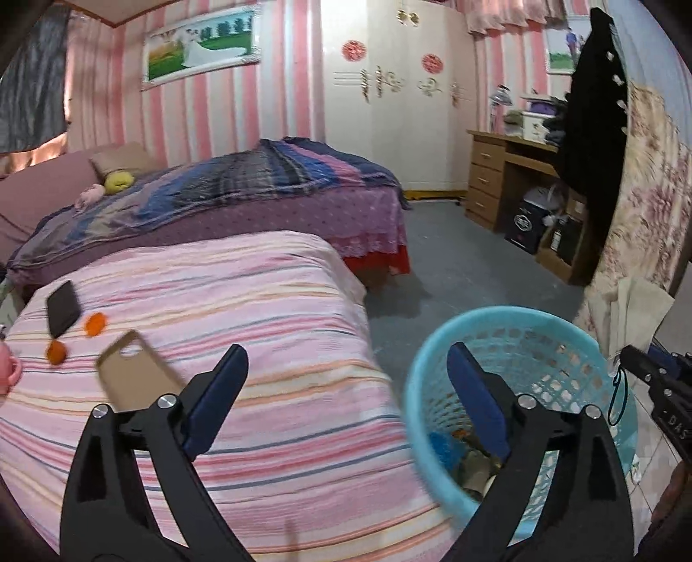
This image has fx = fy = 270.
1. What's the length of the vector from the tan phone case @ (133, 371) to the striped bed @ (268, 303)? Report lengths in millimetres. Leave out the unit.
172
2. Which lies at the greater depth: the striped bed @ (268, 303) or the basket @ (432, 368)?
striped bed
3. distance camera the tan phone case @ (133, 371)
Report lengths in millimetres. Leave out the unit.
194
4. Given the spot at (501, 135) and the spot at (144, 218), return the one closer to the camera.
spot at (144, 218)
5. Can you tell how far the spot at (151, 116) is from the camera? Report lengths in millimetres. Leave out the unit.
1847
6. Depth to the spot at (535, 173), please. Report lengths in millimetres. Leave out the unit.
1511
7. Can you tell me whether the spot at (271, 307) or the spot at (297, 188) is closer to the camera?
spot at (271, 307)
